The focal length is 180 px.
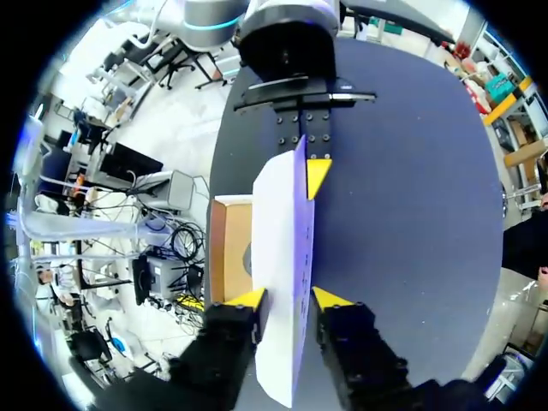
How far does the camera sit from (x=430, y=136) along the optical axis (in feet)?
0.810

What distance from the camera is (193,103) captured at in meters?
1.336

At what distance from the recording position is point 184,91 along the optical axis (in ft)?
4.634

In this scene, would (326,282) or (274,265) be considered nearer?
(274,265)

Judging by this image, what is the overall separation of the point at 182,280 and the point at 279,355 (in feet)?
3.743

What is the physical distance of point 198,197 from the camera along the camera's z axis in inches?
41.90

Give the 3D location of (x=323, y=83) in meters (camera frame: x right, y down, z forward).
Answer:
(0.032, -0.117, 0.120)

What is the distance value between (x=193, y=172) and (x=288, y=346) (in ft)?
4.487

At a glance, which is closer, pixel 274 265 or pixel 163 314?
pixel 274 265

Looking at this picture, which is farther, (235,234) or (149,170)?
(149,170)

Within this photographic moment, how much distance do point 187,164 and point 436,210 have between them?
1.509 metres

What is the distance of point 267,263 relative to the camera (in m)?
0.124

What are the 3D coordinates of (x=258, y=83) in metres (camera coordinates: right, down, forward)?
(-0.027, -0.131, 0.135)

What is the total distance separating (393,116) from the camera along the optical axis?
0.264 meters

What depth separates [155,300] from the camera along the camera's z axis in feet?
3.814

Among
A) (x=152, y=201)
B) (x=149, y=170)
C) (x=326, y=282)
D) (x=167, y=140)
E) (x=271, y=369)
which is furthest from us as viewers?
(x=167, y=140)

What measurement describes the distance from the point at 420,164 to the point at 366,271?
0.712ft

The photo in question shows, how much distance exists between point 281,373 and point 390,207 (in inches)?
10.62

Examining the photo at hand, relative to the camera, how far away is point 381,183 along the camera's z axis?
260 mm

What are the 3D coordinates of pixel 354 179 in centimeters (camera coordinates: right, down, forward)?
(10.8, -6.4, 26.8)

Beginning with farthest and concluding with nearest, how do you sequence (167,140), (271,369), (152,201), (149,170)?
(167,140)
(149,170)
(152,201)
(271,369)

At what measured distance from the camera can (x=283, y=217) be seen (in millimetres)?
118

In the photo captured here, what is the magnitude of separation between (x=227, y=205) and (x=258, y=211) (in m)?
0.184
